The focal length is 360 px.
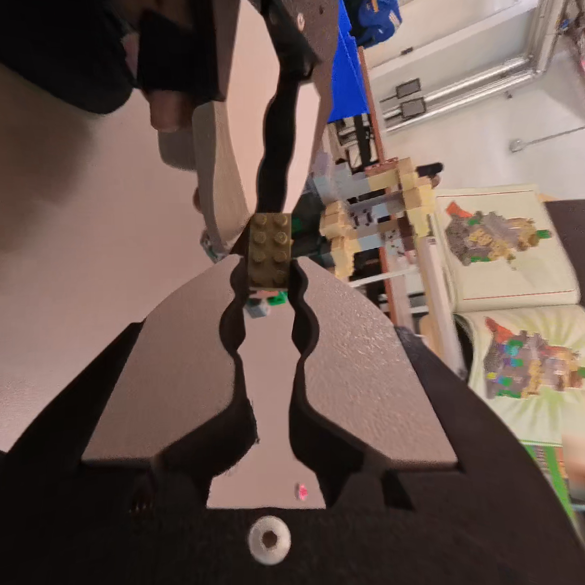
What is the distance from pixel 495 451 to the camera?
0.068 metres

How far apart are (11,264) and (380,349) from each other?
0.160 metres

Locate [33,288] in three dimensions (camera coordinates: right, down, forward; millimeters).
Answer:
(-120, -2, 157)

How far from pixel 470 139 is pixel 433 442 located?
5.634m

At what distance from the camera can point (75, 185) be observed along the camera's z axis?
0.616ft

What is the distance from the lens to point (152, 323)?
0.092 metres

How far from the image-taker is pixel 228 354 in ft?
0.278

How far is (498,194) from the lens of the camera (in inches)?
22.79

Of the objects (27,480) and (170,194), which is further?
(170,194)

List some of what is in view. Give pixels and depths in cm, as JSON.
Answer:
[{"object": "olive brick", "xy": [269, 250], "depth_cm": 13.7}]

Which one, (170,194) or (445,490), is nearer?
(445,490)

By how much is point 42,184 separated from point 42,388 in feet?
0.323

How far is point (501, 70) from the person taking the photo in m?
4.689

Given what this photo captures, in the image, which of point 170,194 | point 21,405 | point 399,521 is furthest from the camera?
point 170,194

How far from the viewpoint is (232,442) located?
7.2 cm

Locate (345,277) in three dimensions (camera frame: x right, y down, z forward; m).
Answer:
(0.047, -0.015, 0.342)

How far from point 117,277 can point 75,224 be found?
0.120 ft

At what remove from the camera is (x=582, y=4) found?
3740 millimetres
